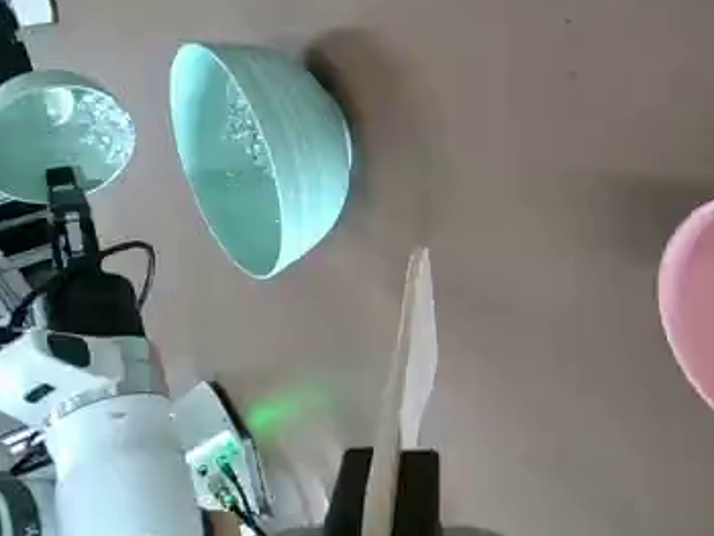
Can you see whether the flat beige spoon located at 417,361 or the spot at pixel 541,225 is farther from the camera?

The spot at pixel 541,225

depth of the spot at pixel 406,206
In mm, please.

623 mm

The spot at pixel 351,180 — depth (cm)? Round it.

68 cm

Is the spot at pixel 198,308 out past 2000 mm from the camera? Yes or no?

No

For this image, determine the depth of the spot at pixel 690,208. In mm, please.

387 mm

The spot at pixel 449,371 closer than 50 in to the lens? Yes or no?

Yes

